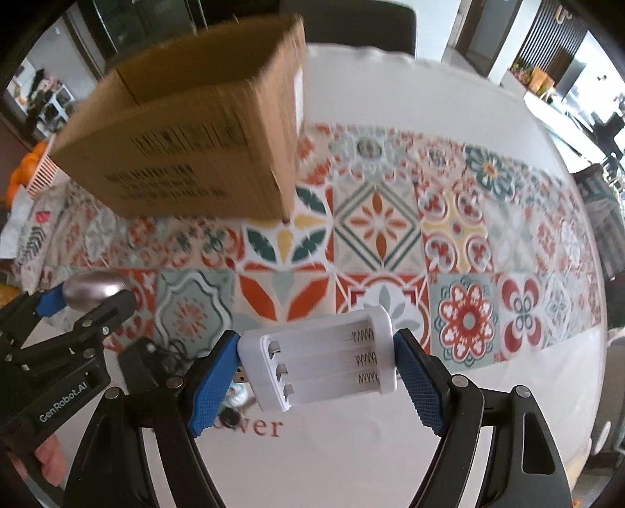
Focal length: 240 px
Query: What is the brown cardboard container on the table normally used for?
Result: Packing and shipping goods
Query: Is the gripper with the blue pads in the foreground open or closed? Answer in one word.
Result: Open
Query: Give the depth of pixel column 166, row 221 relative to the camera.
Result: Approx. 23.0 cm
Query: In this picture, how far from the camera is the white three-slot battery holder at column 318, row 369?
Result: Approx. 11.1 cm
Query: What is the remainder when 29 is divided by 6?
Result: Five
Query: distance from camera to pixel column 164, row 304?
Result: Approx. 20.6 cm
Query: Who's farther from the camera here, the spot at column 352, row 449 or pixel column 299, row 402?
Result: The spot at column 352, row 449
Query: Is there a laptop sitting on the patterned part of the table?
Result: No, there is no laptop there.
